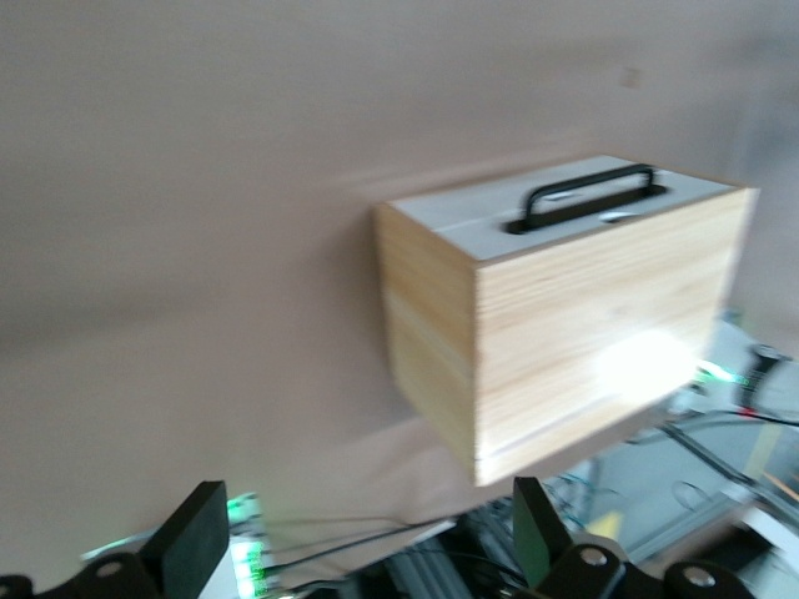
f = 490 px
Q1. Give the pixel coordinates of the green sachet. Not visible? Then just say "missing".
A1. missing

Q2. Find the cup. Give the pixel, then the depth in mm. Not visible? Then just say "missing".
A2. missing

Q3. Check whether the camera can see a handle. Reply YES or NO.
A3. YES

